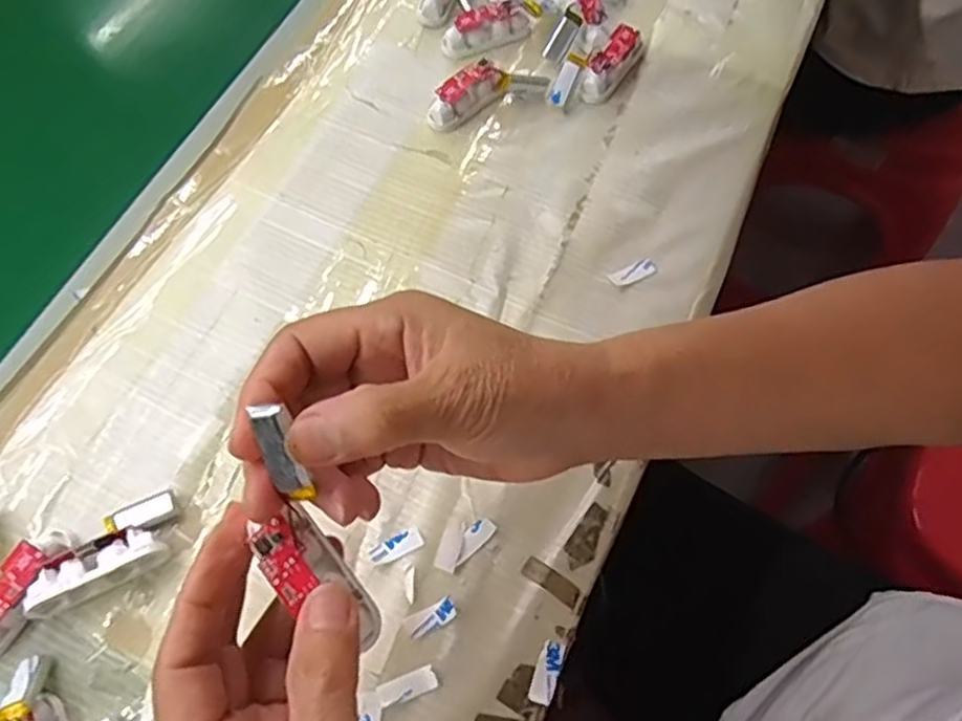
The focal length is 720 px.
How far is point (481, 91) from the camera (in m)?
0.458
